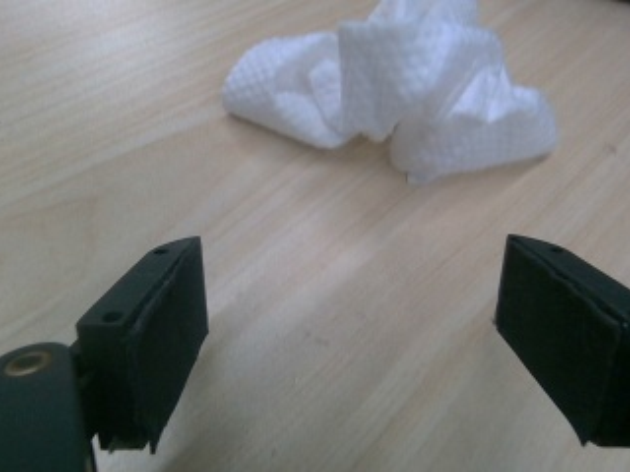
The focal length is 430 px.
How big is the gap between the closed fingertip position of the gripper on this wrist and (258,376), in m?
0.040

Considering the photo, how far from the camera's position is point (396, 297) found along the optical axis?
0.135 metres

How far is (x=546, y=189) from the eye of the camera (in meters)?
0.165

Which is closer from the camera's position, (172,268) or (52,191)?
(172,268)

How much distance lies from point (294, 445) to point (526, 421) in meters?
0.067

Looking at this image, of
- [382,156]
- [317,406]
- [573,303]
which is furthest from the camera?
[382,156]

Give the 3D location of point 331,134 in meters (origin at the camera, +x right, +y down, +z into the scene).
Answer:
(0.006, -0.036, 0.150)

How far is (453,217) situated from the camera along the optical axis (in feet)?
0.500

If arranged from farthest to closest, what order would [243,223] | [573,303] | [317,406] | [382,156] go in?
[382,156]
[243,223]
[317,406]
[573,303]

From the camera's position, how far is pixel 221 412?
113 mm

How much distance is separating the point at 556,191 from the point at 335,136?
89mm

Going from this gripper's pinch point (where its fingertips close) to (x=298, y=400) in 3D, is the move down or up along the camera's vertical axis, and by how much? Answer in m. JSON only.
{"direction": "down", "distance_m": 0.037}

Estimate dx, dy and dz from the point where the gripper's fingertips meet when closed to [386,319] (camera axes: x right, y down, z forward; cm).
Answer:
(1.3, 1.8, 1.7)

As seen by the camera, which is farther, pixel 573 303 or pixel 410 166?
pixel 410 166

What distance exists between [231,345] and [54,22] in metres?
0.152

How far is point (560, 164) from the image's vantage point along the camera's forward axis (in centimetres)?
17.2

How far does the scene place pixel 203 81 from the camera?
0.166 metres

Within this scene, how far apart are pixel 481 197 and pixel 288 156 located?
0.073 m

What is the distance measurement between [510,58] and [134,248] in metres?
0.185

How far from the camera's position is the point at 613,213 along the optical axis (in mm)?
164

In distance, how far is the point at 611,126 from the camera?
187 millimetres

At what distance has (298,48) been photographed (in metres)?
0.145

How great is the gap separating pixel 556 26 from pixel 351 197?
0.159 meters

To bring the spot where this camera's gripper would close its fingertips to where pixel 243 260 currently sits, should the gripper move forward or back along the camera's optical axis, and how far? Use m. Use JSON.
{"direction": "forward", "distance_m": 0.020}

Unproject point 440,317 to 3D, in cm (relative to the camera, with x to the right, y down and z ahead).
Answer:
(3.9, 2.6, 13.4)

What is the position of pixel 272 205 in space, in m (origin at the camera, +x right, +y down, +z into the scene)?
(-0.014, -0.010, 0.144)
